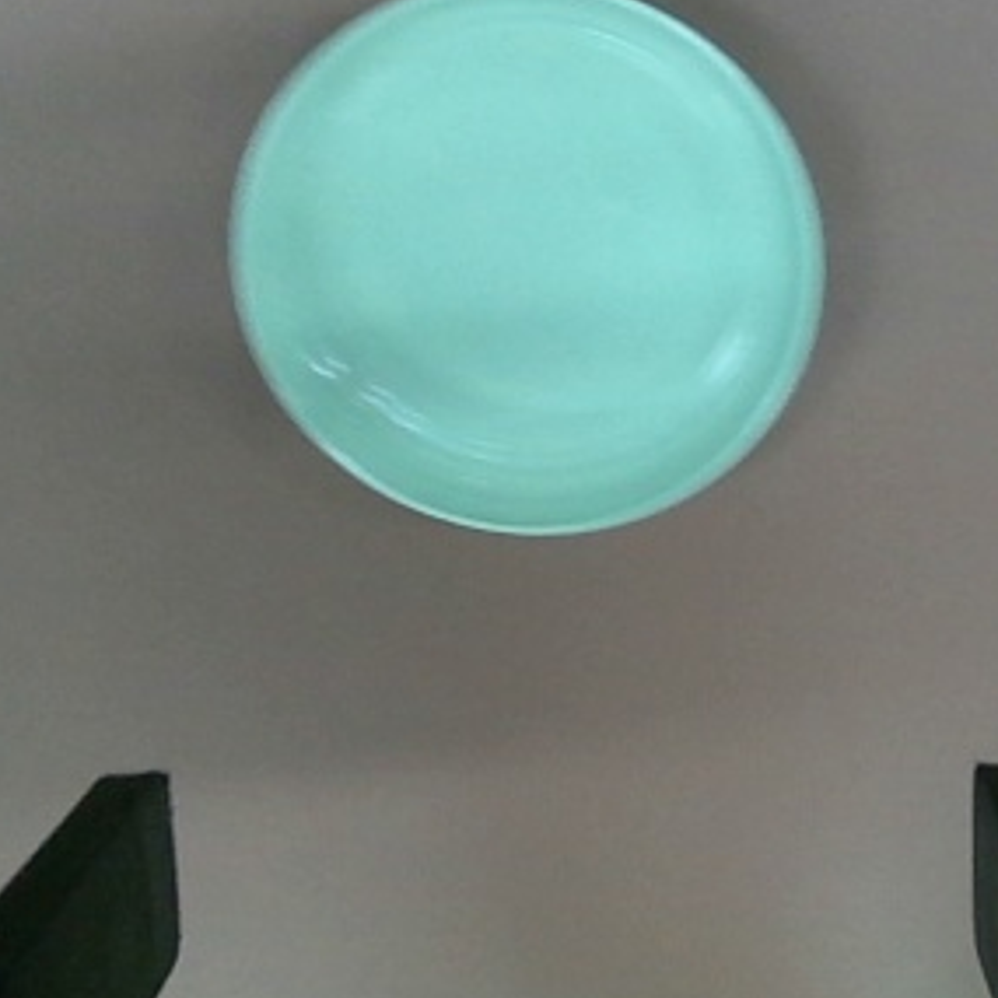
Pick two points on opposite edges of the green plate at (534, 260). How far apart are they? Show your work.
Physical size ≈ 19.9 cm
Edge pixels: (232, 257), (821, 257)
Size in the image = 821 − 232 = 589 px
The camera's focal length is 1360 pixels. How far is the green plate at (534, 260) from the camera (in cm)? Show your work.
Depth = focal length × physical size / size in the image = 1360 × 19.9 / 589 = 45.9 cm
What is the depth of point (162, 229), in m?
0.487
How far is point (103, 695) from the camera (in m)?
0.551
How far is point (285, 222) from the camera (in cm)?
46.8
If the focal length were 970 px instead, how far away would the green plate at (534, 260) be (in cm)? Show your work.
Depth = focal length × physical size / size in the image = 970 × 19.9 / 589 = 32.8 cm
